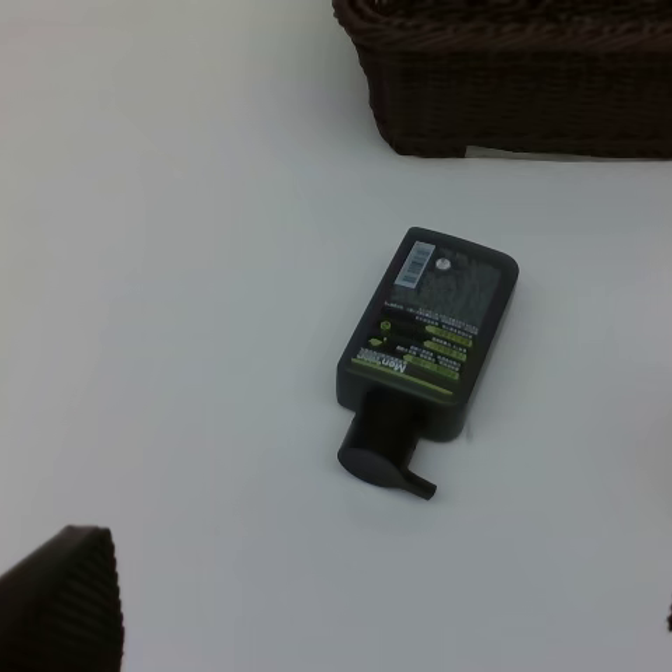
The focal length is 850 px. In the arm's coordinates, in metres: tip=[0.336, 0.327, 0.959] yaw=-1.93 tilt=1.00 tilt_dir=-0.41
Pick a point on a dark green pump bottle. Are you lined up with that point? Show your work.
Dark green pump bottle: pixel (429, 338)
Where the gripper would land if lowered straight down: below the image
Gap right in the image ≈ 0.043 m
Gap up in the image ≈ 0.190 m
Image right, in the arm's axes = (cos(yaw), sin(yaw)) = (cos(-1.93), sin(-1.93)) = (-0.352, -0.936)
Image up, in the arm's axes = (-sin(yaw), cos(yaw)) = (0.936, -0.352)
Move = gap right × image right + gap up × image up = 0.043 × (-0.352, -0.936) + 0.190 × (0.936, -0.352) = (0.163, -0.107) m
Target = tip + move = (0.336, 0.327) + (0.163, -0.107) = (0.499, 0.220) m
Distance to move = √(0.163² + (-0.107)²) = 0.195 m
Lined up (within 0.02 m)? 0.195 ≥ 0.02, so no
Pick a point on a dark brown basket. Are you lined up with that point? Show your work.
Dark brown basket: pixel (577, 98)
Where the gripper would land if lowered straight down: below the image
Gap right in the image ≈ 0.133 m
Gap up in the image ≈ 0.345 m
Image right, in the arm's axes = (cos(yaw), sin(yaw)) = (cos(-1.93), sin(-1.93)) = (-0.352, -0.936)
Image up, in the arm's axes = (-sin(yaw), cos(yaw)) = (0.936, -0.352)
Move = gap right × image right + gap up × image up = 0.133 × (-0.352, -0.936) + 0.345 × (0.936, -0.352) = (0.276, -0.246) m
Target = tip + move = (0.336, 0.327) + (0.276, -0.246) = (0.612, 0.081) m
Distance to move = √(0.276² + (-0.246)²) = 0.370 m
Lined up (within 0.02 m)? 0.370 ≥ 0.02, so no
